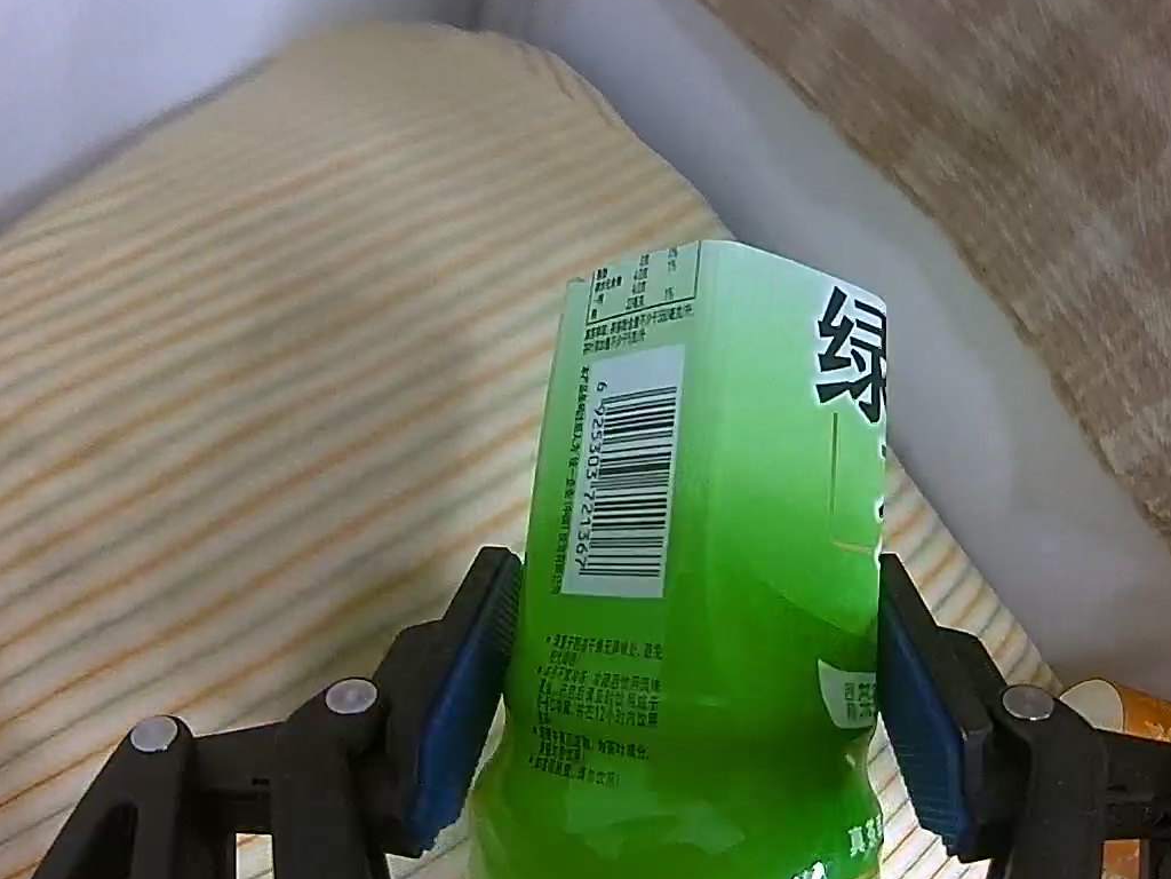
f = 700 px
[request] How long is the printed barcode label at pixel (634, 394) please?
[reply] around 1.4 inches
